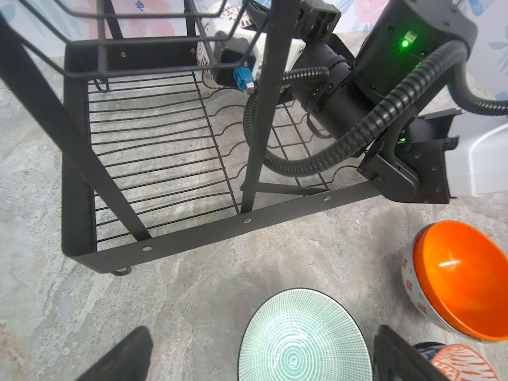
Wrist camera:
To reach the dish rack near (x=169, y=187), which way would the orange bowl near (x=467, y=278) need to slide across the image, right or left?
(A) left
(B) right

A

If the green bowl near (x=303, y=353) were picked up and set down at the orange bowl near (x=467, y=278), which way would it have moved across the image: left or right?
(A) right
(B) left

A

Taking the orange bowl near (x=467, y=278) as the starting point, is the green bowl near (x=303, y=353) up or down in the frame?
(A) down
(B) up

A

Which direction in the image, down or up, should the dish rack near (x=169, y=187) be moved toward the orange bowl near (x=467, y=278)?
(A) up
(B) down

B

